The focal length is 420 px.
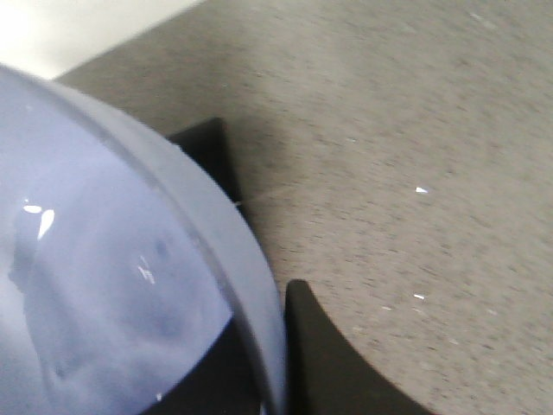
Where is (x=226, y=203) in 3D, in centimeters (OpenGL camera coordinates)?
(-1.4, -0.1, -10.8)

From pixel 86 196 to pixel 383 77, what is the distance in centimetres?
23.3

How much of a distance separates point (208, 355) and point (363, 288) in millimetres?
220

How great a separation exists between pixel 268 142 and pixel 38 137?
0.21 metres

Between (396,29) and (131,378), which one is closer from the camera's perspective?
(131,378)

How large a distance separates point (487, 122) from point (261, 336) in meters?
0.25

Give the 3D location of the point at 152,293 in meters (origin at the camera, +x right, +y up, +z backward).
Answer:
(-0.047, -0.035, -0.157)

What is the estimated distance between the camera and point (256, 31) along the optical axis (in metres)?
0.35

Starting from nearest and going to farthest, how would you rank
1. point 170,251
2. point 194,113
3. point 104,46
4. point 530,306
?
point 170,251
point 530,306
point 194,113
point 104,46

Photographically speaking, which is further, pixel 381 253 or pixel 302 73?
pixel 302 73

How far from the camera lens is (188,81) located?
14.66 inches

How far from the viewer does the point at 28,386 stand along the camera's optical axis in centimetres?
16.1

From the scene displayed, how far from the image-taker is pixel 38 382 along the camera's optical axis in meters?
0.16

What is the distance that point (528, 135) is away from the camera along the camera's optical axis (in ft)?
0.89

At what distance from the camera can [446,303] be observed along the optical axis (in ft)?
0.87

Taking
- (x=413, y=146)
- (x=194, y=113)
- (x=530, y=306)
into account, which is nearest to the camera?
(x=530, y=306)

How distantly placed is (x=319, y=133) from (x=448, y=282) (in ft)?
0.46

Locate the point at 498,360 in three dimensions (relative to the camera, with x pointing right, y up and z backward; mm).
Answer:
(131, -96, -255)

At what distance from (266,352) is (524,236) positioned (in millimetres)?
234

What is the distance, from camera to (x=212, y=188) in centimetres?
10.4

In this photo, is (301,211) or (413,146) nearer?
(413,146)

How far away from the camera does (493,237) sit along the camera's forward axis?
0.868 feet

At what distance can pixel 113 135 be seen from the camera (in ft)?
0.28
